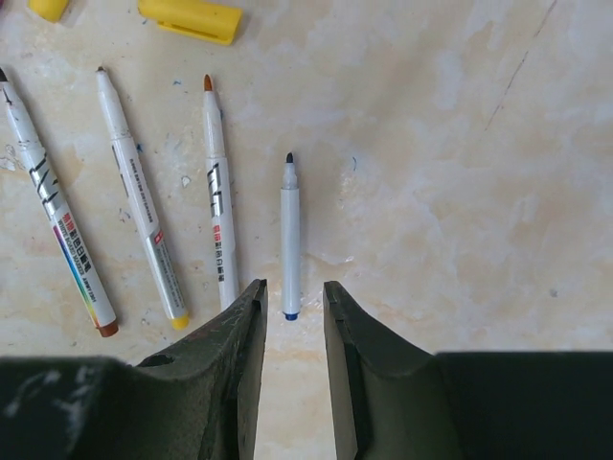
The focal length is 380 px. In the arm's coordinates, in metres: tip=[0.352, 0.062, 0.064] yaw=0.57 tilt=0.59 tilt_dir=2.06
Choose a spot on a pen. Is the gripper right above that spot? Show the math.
Pen: pixel (290, 192)
Spot straight below the gripper: (292, 249)
Error right in the image ≈ -0.001 m
Error up in the image ≈ 0.029 m
Image right, in the arm's axes = (cos(yaw), sin(yaw)) = (cos(0.57), sin(0.57)) = (0.842, 0.540)
Image up, in the arm's axes = (-sin(yaw), cos(yaw)) = (-0.540, 0.842)
Move = error right * image right + error up * image up = -0.001 * (0.842, 0.540) + 0.029 * (-0.540, 0.842) = (-0.017, 0.024) m
New position = tip + move = (0.352, 0.062) + (-0.017, 0.024) = (0.335, 0.086) m
Length of the move = sqrt((-0.017)^2 + 0.024^2) = 0.029 m
Lined up (within 0.02 m)? 0.029 >= 0.02, so no
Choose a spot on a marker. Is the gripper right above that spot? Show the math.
Marker: pixel (122, 143)
Spot straight below the gripper: (292, 249)
Error right in the image ≈ -0.077 m
Error up in the image ≈ 0.052 m
Image right, in the arm's axes = (cos(yaw), sin(yaw)) = (cos(0.57), sin(0.57)) = (0.842, 0.540)
Image up, in the arm's axes = (-sin(yaw), cos(yaw)) = (-0.540, 0.842)
Move = error right * image right + error up * image up = -0.077 * (0.842, 0.540) + 0.052 * (-0.540, 0.842) = (-0.093, 0.002) m
New position = tip + move = (0.352, 0.062) + (-0.093, 0.002) = (0.259, 0.064) m
Length of the move = sqrt((-0.093)^2 + 0.002^2) = 0.093 m
Lined up (within 0.02 m)? 0.093 >= 0.02, so no
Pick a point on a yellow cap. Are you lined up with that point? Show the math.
Yellow cap: pixel (192, 18)
Spot straight below the gripper: (292, 249)
Error right in the image ≈ -0.041 m
Error up in the image ≈ 0.102 m
Image right, in the arm's axes = (cos(yaw), sin(yaw)) = (cos(0.57), sin(0.57)) = (0.842, 0.540)
Image up, in the arm's axes = (-sin(yaw), cos(yaw)) = (-0.540, 0.842)
Move = error right * image right + error up * image up = -0.041 * (0.842, 0.540) + 0.102 * (-0.540, 0.842) = (-0.090, 0.064) m
New position = tip + move = (0.352, 0.062) + (-0.090, 0.064) = (0.262, 0.126) m
Length of the move = sqrt((-0.090)^2 + 0.064^2) = 0.110 m
Lined up (within 0.02 m)? 0.110 >= 0.02, so no
